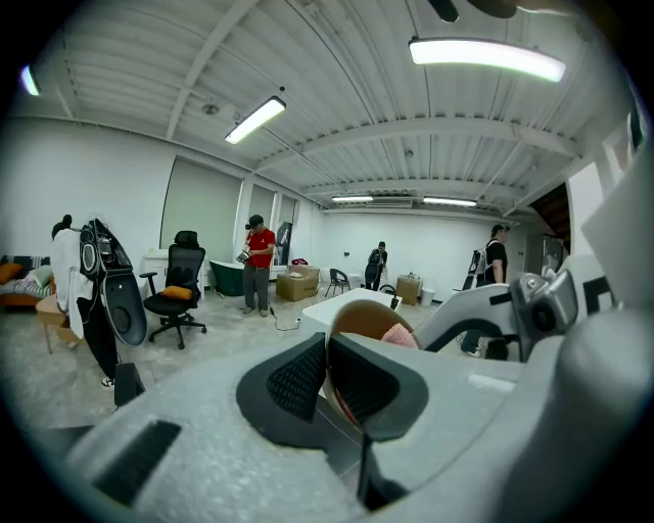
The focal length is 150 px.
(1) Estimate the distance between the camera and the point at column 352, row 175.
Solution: Its depth is about 3.43 m.
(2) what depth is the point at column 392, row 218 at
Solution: Depth: 4.55 m.
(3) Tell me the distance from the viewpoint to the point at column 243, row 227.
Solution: That's 3.31 m.
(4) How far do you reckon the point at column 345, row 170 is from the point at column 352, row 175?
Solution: 0.29 m
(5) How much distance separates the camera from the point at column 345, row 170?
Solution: It's 3.20 m away.
